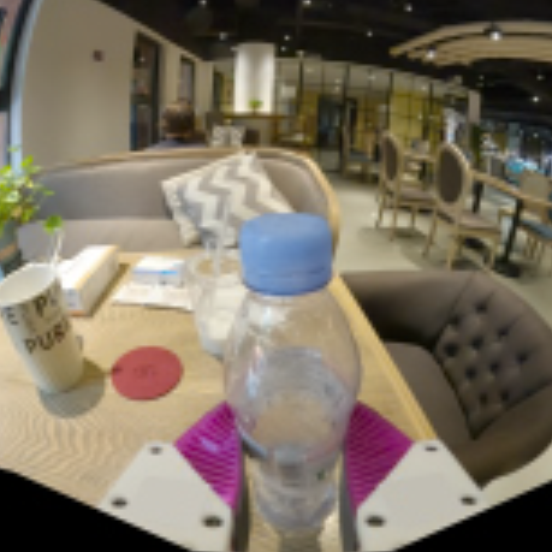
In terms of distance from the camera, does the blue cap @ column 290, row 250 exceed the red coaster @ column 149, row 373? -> no
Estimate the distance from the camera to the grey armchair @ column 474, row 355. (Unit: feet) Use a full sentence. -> The distance between the lens and the grey armchair @ column 474, row 355 is 2.0 feet.
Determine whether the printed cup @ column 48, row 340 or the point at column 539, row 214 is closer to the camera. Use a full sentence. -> In the comparison between the printed cup @ column 48, row 340 and the point at column 539, row 214, the closer to the camera is the printed cup @ column 48, row 340.
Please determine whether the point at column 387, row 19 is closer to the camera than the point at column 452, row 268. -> no
